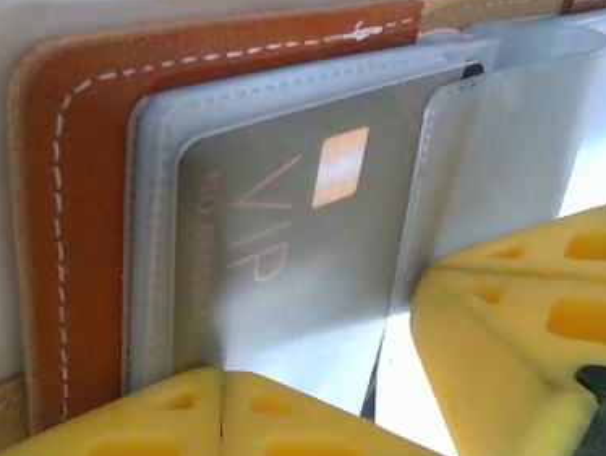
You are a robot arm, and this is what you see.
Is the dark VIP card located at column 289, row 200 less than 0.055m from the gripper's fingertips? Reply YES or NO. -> YES.
